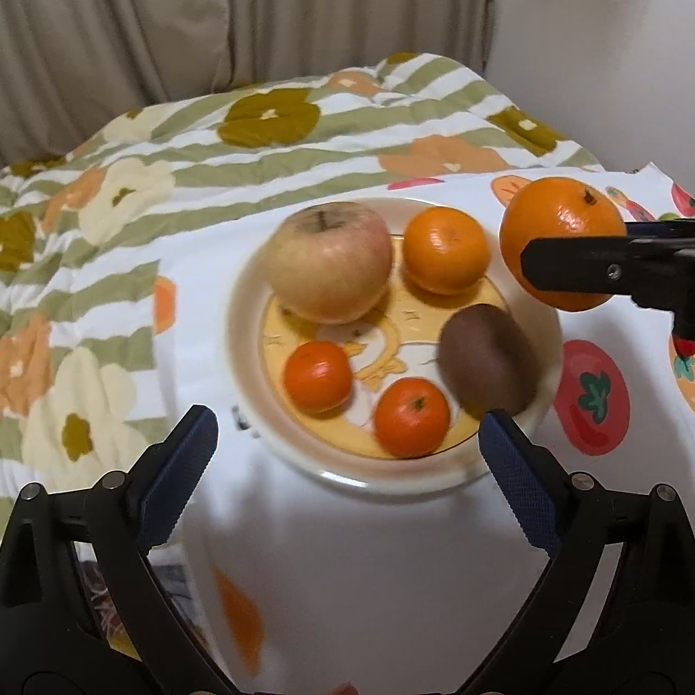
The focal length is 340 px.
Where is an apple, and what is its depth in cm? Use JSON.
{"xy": [330, 260], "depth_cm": 16.2}
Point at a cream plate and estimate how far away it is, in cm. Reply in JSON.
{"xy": [242, 332], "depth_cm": 18.9}
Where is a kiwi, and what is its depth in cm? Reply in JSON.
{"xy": [490, 359], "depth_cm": 15.6}
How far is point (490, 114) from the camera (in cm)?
81.0
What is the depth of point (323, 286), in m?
0.164
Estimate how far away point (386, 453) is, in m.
0.162
